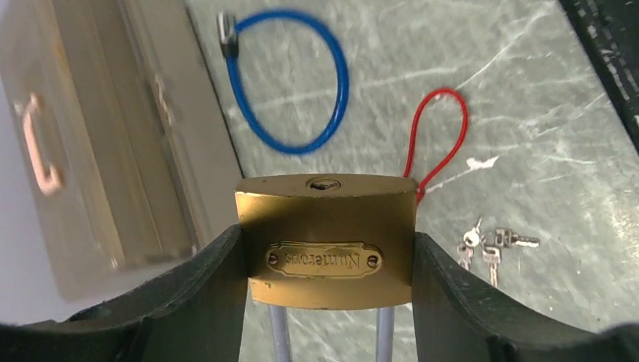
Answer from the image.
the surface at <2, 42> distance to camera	628 mm
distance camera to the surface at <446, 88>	424 mm
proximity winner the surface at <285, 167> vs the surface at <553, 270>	the surface at <553, 270>
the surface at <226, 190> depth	608 mm
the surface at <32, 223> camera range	669 mm
